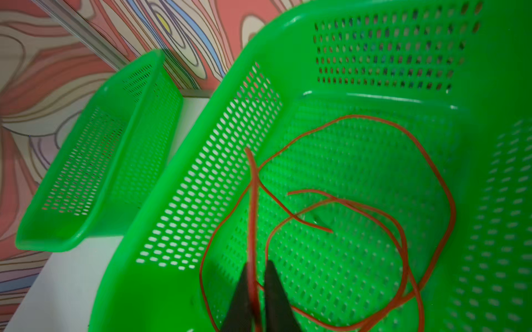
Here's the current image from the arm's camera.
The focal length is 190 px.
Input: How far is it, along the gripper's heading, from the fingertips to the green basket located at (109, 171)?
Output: Estimated 0.164 metres.
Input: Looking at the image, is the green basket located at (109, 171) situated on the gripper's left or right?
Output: It's left for the green basket located at (109, 171).
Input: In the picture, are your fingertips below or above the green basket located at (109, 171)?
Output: The fingertips appear below the green basket located at (109, 171) in the picture.
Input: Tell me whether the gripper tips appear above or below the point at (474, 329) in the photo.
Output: The gripper tips appear above the point at (474, 329) in the photo.
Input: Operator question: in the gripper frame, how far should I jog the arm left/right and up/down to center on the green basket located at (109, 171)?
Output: Go 0.206 metres to the left and 0.034 metres down.
